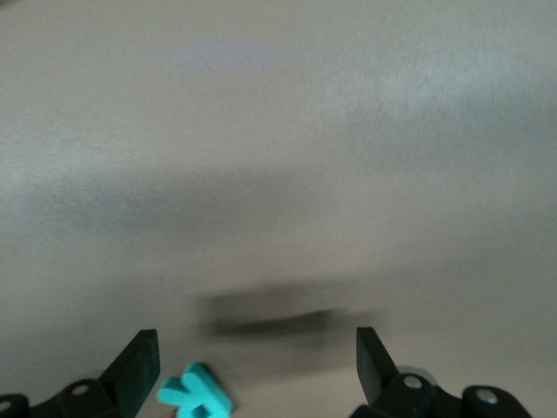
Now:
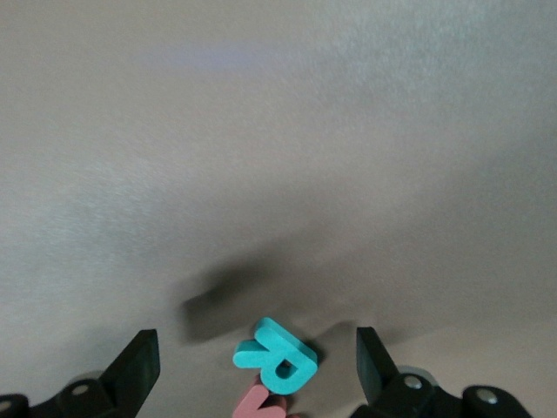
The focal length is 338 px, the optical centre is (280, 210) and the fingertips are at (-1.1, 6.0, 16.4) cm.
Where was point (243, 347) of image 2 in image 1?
[169, 384]
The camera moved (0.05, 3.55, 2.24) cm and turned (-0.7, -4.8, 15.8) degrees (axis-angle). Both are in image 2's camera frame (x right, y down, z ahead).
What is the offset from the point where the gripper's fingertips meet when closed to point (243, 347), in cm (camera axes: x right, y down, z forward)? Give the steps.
Match in image 1: (169, 384)
Lens distortion: small
With the camera's turn undone = (169, 384) rotated by (0.7, 4.8, -15.8) degrees = (249, 395)
Parallax in y = 395 - 347 = 48 px
Pixels from centre = 395 - 210 = 185 px
Depth = (focal length * move down - pixels from centre * move ahead) / parallax = (338 * 3.55 - 185 * 2.24) / 48 = (1199.9 - 414.4) / 48 = 785.5 / 48 = 16.4 cm
Right of the camera = (x - centre x) * depth / focal length = (243 - 280) * 16.4 / 338 = -1.8 cm
Down from the camera = (y - centre y) * depth / focal length = (347 - 210) * 16.4 / 338 = 6.6 cm
From the fingertips = (right, down, depth) - fingertips = (-1.8, 6.6, 16.4) - (-1.1, 6.0, 16.4) = (-0.7, 0.6, 0.0) cm
Between the fingers? yes
